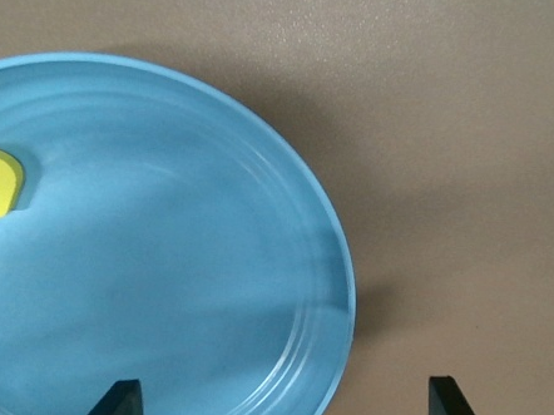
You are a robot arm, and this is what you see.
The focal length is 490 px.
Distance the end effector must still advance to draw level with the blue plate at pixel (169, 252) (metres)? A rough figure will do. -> About 0.05 m
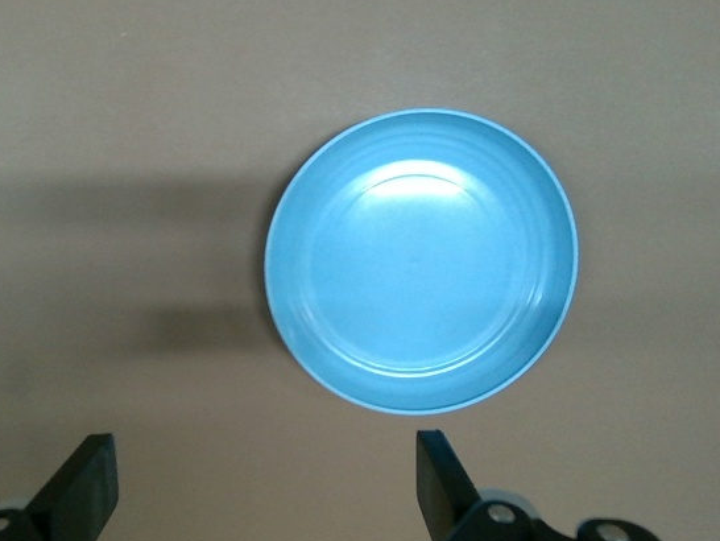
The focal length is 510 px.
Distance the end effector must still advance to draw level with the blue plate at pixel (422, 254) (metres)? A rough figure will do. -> About 0.18 m
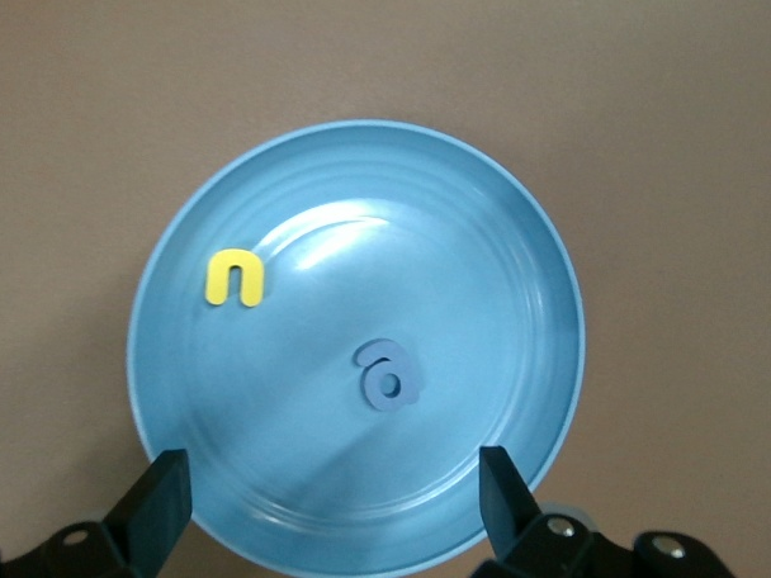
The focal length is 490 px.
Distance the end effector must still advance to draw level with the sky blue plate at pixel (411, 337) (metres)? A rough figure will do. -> About 0.07 m
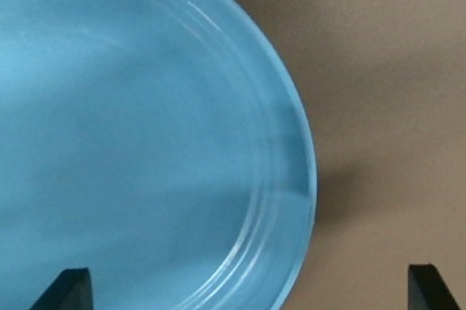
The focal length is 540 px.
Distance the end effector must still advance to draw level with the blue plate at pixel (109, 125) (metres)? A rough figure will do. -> About 0.04 m
